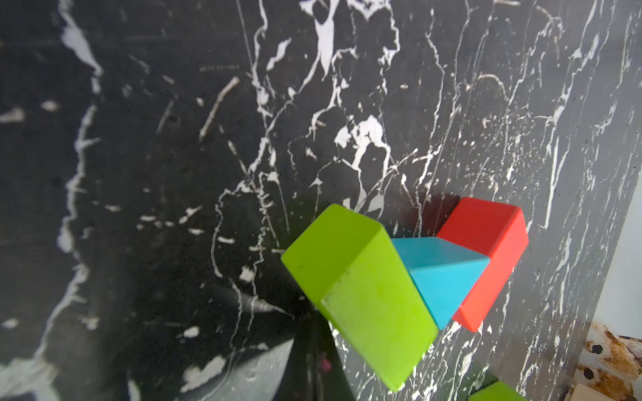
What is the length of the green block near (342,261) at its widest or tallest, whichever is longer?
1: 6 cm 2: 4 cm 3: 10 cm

1

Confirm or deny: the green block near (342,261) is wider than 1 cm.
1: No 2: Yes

2

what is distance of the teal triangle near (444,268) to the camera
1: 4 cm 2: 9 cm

2

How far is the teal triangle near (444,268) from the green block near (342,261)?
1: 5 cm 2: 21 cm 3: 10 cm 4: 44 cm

1

